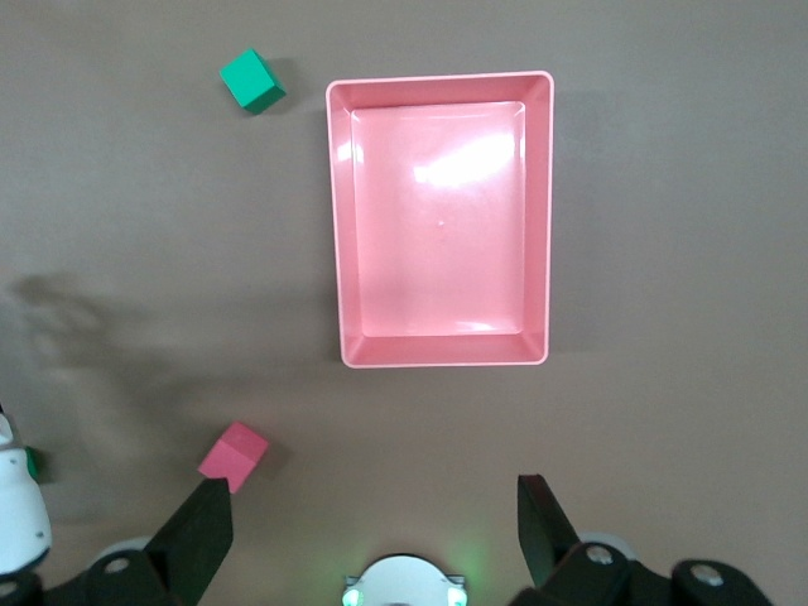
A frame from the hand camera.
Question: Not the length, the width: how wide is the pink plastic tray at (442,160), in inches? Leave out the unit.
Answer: 9.8

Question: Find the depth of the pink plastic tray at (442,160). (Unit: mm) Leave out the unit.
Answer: 623

